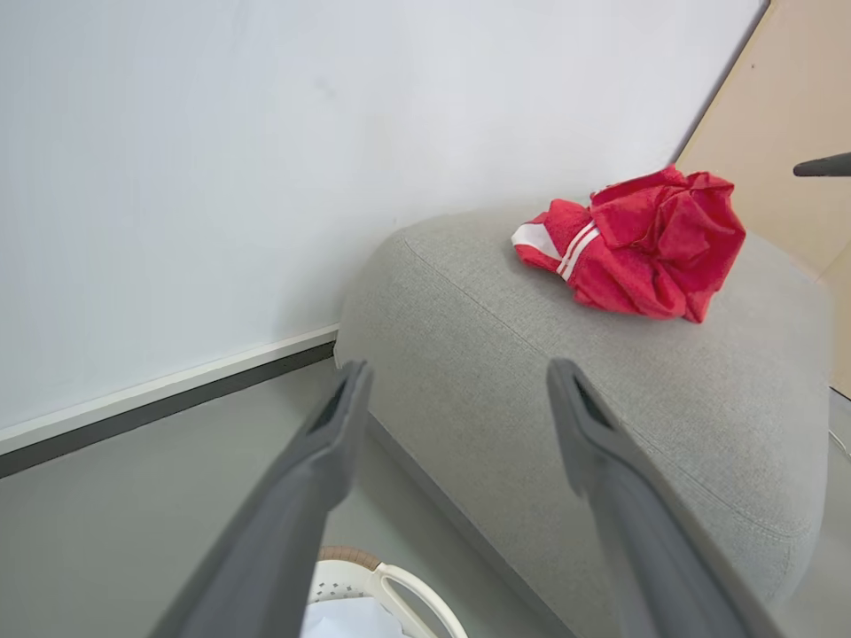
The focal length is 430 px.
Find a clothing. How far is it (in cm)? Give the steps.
Pixel: (643, 245)
Opposite edges: (529, 220), (738, 254)
Size in the image = √((738 − 529)² + (254 − 220)²) = 212 px
Physical size ≈ 21.3 cm
Depth = focal length × physical size / size in the image = 430 × 21.3 / 212 = 43.2 cm
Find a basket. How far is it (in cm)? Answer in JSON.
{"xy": [377, 576], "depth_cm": 39.1}
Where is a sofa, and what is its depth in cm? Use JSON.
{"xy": [678, 416], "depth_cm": 38.9}
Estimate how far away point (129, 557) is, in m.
0.441
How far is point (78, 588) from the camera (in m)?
0.404
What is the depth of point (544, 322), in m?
0.447
